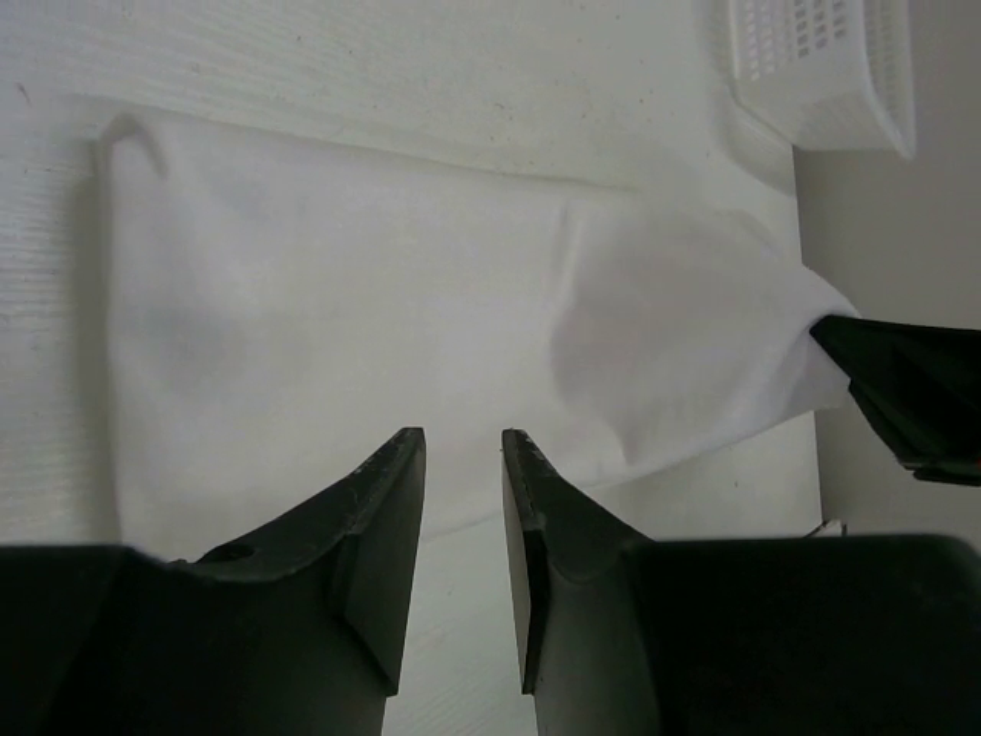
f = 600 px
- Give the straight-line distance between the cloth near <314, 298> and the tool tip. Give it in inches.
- ~4.0 inches
